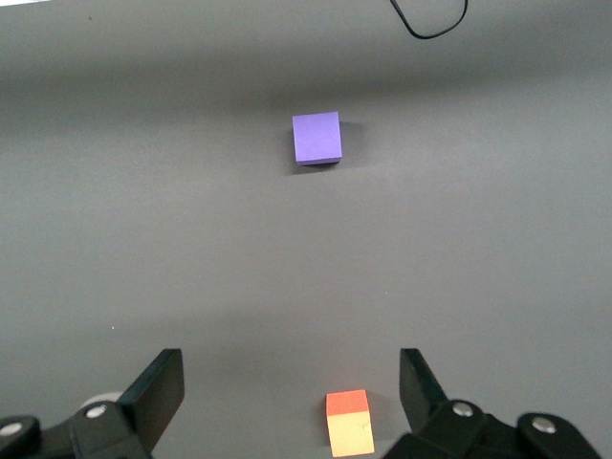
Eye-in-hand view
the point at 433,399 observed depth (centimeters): 11.3
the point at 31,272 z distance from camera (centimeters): 58.1
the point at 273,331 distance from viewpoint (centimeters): 57.1
